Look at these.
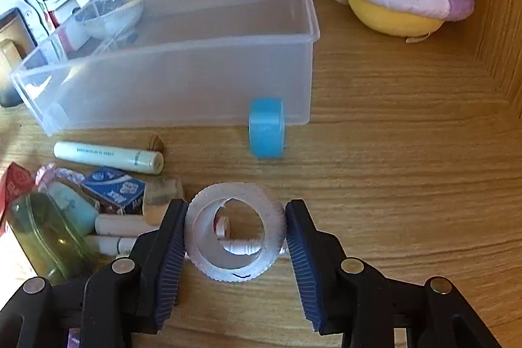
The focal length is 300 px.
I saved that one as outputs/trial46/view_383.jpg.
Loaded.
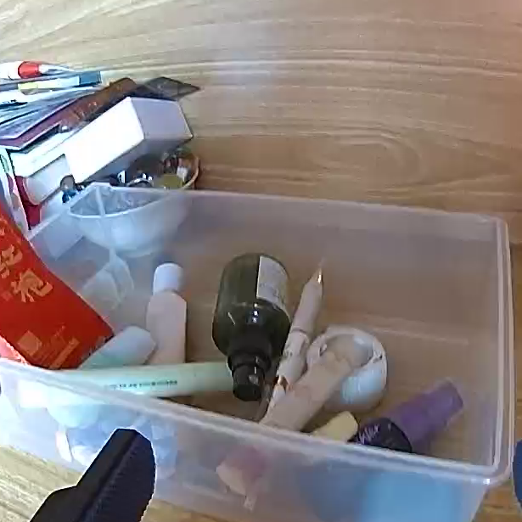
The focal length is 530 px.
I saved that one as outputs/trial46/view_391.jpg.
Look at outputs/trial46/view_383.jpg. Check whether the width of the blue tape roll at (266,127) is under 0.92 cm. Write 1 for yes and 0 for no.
0
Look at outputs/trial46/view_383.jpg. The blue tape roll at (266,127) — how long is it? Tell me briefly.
Around 3.8 cm, longest side.
